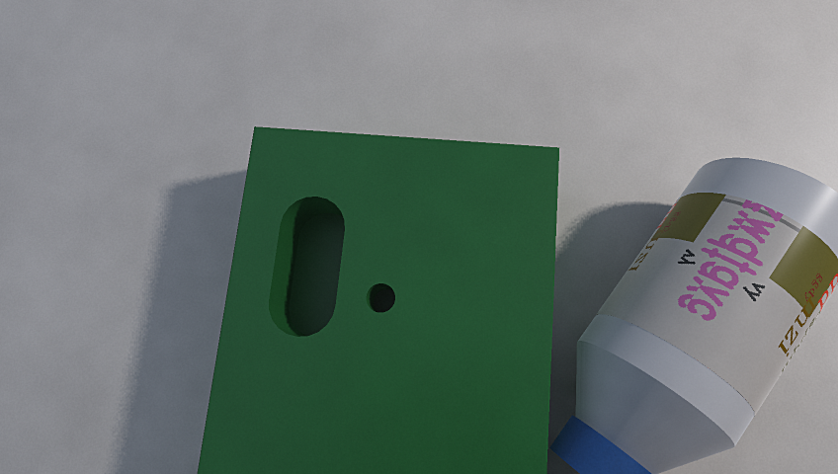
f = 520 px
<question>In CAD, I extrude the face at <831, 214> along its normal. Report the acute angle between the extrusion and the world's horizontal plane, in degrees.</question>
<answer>about 79 degrees</answer>
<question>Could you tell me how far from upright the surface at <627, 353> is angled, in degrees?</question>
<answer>about 47 degrees</answer>
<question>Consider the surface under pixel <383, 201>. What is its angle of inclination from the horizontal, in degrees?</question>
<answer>about 0 degrees</answer>
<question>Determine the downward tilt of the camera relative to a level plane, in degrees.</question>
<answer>about 78 degrees</answer>
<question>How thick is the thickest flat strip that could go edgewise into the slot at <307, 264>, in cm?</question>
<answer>about 2.2 centimetres</answer>
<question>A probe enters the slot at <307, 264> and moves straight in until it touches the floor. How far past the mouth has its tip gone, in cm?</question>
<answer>about 2.3 centimetres</answer>
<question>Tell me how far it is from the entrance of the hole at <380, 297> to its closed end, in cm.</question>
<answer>about 1.9 centimetres</answer>
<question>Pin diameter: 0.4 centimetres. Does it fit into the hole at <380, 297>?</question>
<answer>yes</answer>
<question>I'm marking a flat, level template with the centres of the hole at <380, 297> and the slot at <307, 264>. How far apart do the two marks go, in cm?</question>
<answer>about 2.7 centimetres</answer>
